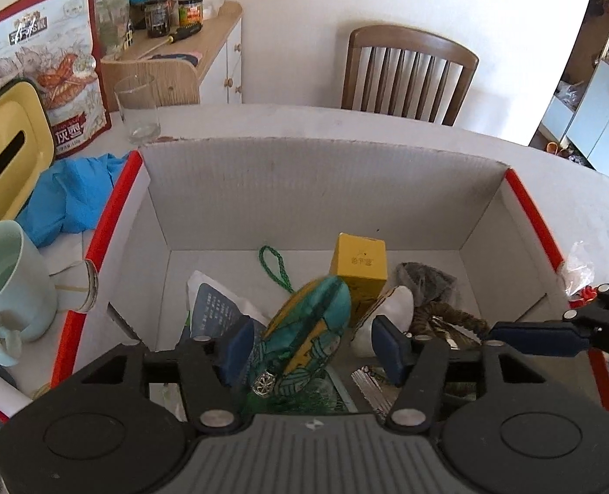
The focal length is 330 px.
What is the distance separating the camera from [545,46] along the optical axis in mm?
826

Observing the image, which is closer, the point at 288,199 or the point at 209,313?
the point at 209,313

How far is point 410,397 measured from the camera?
0.066 m

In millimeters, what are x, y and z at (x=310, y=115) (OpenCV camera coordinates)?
(7, -182, 428)

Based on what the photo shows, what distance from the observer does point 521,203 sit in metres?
0.199

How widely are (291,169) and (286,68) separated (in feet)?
3.056

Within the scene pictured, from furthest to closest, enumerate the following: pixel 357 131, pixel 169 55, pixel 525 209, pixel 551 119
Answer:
pixel 551 119 > pixel 169 55 > pixel 357 131 > pixel 525 209

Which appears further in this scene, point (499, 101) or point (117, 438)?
point (499, 101)

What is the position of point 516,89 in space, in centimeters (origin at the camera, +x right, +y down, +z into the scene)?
(85.2, -64.0, 100.0)

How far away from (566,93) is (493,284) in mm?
2885

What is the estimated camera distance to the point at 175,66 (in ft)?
1.307

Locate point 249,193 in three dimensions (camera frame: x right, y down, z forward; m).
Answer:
(-0.040, -0.039, 0.230)

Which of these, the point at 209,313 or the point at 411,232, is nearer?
the point at 209,313

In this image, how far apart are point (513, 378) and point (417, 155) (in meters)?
0.173

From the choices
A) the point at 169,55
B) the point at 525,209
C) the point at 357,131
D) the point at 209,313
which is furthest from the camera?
the point at 169,55

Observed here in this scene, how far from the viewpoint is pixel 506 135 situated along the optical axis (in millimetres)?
1184

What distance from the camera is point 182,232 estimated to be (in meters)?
0.252

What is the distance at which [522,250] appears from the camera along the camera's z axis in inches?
7.85

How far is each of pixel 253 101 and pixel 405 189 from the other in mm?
984

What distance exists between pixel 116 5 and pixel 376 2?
0.752 m

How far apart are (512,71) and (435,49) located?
1.338 ft

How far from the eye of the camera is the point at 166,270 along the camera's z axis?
255 mm

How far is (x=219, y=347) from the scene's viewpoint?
0.100 metres
